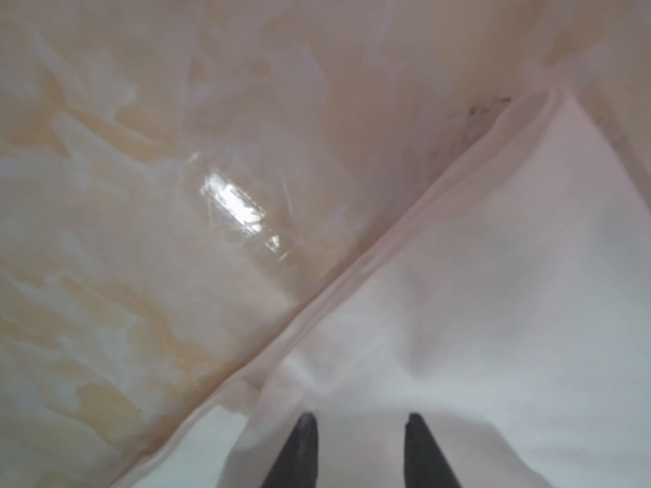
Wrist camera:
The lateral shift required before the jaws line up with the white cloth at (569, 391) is 6.8 centimetres to the right.
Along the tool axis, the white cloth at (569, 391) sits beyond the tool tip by 1.5 centimetres.
